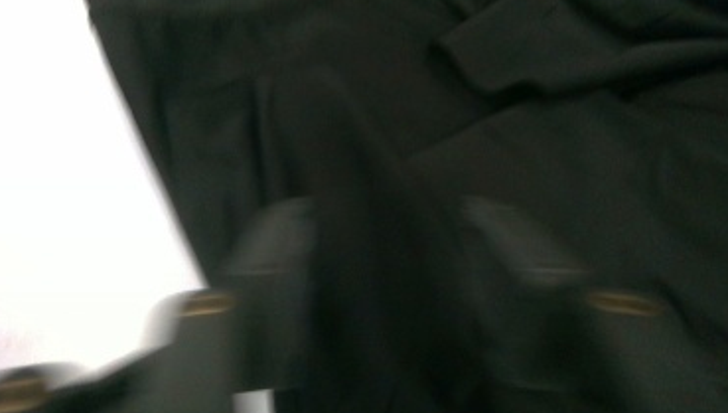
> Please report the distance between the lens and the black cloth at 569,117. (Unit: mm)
I'd say 194 mm.
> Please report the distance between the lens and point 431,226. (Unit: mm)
I'd say 146 mm.
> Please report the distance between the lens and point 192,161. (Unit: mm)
I'd say 157 mm.
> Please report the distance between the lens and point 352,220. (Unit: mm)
I'd say 144 mm.
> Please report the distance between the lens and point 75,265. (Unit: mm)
I'd say 134 mm.
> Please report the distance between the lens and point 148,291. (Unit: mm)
I'd say 134 mm.
